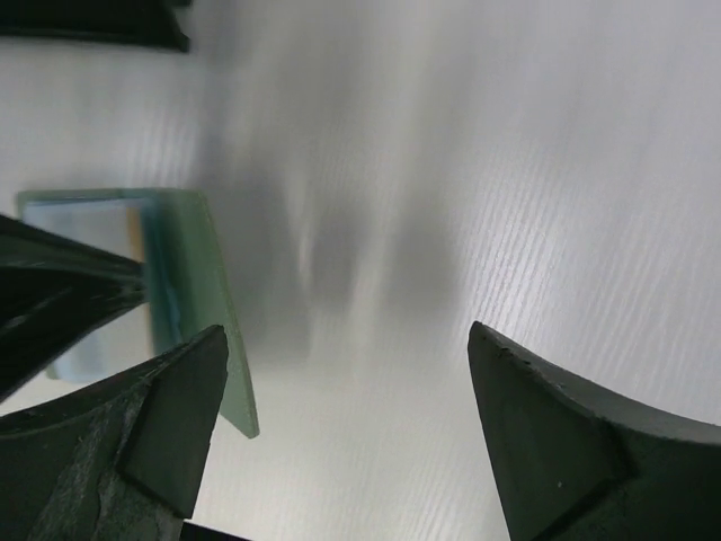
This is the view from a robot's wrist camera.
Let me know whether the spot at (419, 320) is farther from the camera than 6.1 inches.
yep
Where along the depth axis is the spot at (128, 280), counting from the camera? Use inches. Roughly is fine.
6 inches
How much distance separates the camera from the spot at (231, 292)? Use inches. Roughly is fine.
9 inches
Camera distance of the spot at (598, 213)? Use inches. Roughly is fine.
8 inches
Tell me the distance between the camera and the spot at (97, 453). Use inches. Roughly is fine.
3 inches
